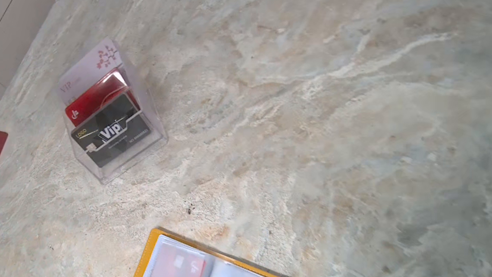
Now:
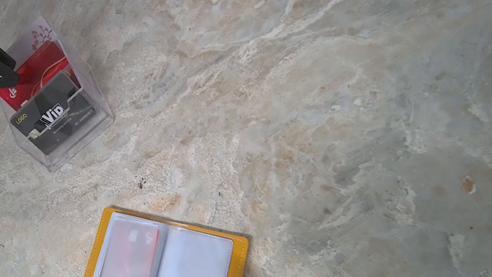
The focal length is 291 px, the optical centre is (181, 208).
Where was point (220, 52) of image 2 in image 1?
[282, 85]
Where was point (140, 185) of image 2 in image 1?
[189, 211]
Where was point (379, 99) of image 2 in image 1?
[457, 156]
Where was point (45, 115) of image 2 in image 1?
[102, 132]
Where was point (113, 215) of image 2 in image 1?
[160, 237]
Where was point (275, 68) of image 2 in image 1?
[340, 109]
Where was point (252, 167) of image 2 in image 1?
[307, 210]
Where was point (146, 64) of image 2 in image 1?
[204, 88]
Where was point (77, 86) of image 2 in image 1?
[136, 107]
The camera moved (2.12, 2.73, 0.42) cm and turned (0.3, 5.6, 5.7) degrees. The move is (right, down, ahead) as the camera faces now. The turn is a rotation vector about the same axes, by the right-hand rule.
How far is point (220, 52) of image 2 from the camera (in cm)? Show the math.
Match in image 1: (282, 85)
Lens distortion: small, but non-square pixels can throw off triangulation
Depth ≈ 30.6 cm
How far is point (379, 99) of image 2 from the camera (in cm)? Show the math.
Match in image 1: (457, 156)
Lens distortion: small, but non-square pixels can throw off triangulation
Depth ≈ 23.2 cm
